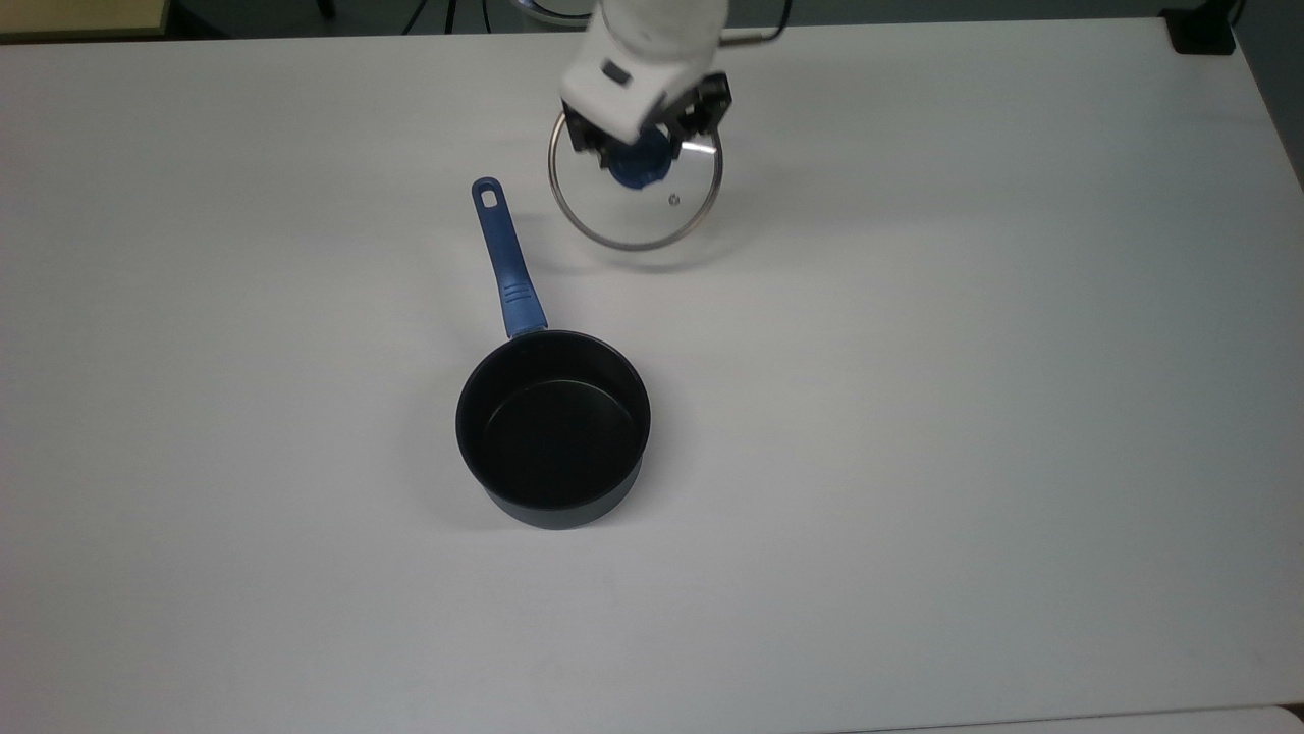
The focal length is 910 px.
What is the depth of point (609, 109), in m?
0.626
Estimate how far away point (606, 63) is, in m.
0.625
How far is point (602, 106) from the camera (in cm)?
62.6
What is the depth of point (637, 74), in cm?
62.4
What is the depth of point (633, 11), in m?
0.589
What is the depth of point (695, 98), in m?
0.745
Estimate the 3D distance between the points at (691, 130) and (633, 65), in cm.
18.7
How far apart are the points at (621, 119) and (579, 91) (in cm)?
3.6
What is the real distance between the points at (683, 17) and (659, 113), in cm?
12.7
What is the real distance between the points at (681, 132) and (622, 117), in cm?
17.6
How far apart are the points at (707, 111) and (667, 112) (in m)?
0.081
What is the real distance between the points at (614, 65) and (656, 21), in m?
0.049
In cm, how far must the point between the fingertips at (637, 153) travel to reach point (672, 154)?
3.4
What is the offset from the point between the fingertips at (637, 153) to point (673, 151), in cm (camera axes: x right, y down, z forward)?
3.4, 0.1, -1.3
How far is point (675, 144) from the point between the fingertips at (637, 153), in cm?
4.3
